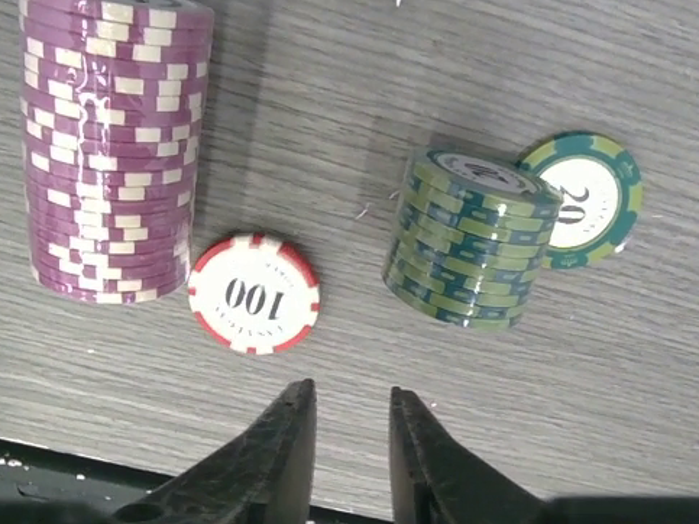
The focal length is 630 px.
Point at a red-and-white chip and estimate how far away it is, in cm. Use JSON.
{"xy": [252, 285], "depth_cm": 19.0}
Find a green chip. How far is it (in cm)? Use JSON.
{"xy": [581, 162], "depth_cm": 17.2}
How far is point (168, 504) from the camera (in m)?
0.08
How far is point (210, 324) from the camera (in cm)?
19.4
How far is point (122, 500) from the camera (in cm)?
23.7
